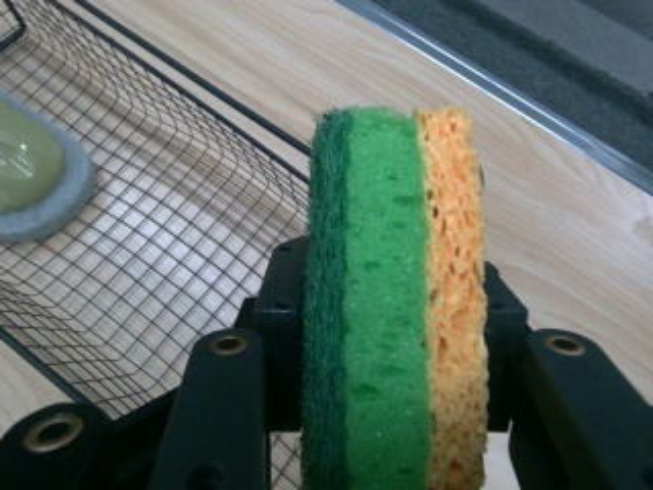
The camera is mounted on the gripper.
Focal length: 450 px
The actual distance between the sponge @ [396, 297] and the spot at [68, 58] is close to 0.372 m.
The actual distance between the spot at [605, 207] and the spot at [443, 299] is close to 0.331 m.
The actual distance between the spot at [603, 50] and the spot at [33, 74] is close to 1.358 m.
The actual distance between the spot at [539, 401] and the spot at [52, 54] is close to 0.399 m.
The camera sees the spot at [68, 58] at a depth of 0.336 m.
